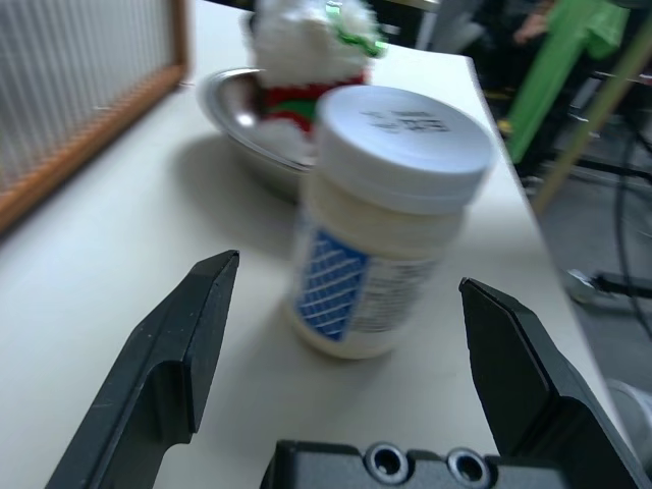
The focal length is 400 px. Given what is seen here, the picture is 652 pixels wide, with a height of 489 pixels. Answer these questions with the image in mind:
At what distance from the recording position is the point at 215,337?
0.289ft

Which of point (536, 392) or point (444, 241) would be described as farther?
point (444, 241)

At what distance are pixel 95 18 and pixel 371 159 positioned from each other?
0.719 ft

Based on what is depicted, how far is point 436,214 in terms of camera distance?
0.132 metres

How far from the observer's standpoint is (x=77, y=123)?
24.4 cm

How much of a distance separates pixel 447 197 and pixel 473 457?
0.271 feet

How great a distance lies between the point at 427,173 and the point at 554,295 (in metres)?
0.168

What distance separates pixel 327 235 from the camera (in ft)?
0.478

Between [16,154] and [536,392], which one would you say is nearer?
[536,392]

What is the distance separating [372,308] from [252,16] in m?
0.200

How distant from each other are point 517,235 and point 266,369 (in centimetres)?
19.9

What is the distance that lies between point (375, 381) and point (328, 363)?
0.022 m

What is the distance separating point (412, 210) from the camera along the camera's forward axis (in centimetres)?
12.7

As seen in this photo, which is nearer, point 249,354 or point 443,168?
point 443,168

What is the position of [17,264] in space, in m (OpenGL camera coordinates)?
(-0.148, -0.009, -0.189)

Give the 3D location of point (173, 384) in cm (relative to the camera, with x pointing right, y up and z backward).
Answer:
(-2.6, -2.4, -6.9)

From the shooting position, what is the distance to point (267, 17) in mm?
236

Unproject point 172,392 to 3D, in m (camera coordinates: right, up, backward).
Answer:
(-0.027, -0.026, -0.070)

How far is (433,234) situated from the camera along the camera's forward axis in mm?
137

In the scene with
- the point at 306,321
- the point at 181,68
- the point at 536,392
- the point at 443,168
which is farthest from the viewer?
the point at 181,68

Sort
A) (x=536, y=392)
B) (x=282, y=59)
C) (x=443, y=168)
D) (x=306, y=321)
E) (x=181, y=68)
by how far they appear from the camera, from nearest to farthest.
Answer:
1. (x=536, y=392)
2. (x=443, y=168)
3. (x=306, y=321)
4. (x=282, y=59)
5. (x=181, y=68)

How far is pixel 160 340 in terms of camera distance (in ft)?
0.229

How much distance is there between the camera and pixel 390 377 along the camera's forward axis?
0.175 m
